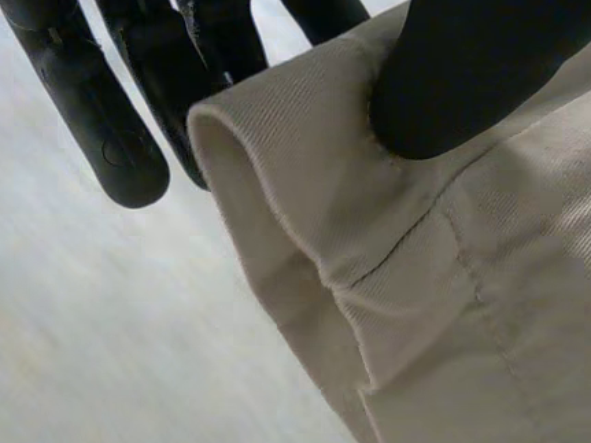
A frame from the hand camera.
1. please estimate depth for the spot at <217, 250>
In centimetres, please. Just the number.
60.2
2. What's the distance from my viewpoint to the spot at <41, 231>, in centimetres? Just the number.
62.8
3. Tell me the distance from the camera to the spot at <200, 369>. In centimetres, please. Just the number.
53.9
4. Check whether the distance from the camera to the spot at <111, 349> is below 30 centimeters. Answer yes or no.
no
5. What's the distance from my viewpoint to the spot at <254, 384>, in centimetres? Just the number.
53.0
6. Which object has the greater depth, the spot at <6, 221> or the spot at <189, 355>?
spot at <6, 221>
